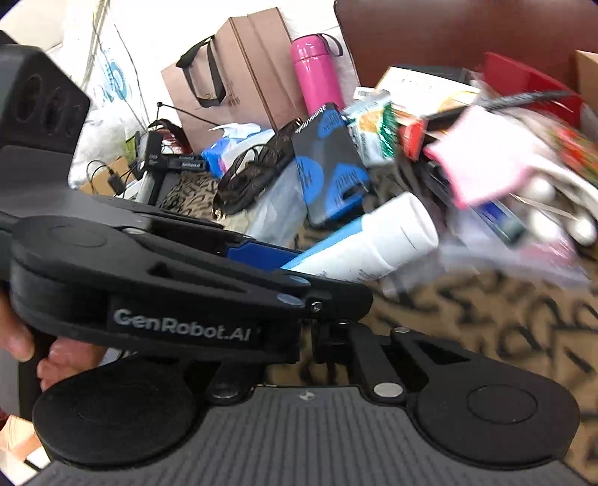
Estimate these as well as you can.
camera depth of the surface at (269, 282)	3.6 inches
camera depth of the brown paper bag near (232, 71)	16.5 inches
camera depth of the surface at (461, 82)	8.8 inches
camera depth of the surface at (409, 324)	6.1 inches
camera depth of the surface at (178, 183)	23.0 inches
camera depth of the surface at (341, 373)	5.7 inches
